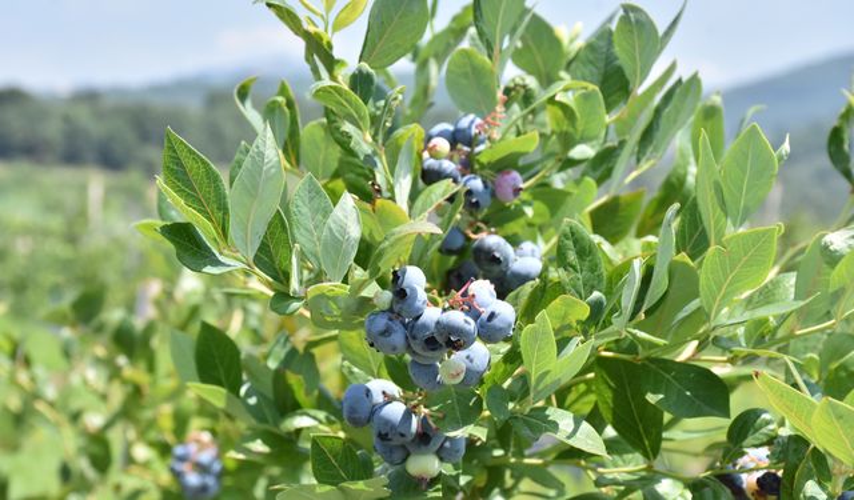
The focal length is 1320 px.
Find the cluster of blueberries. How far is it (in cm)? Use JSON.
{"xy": [439, 330], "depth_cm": 45.8}
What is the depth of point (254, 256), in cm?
47.5
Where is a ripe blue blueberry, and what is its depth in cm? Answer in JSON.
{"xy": [426, 334], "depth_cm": 45.8}
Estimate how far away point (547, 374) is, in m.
0.47
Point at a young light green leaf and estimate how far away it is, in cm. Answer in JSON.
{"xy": [256, 194], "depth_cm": 45.0}
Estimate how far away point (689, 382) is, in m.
0.51
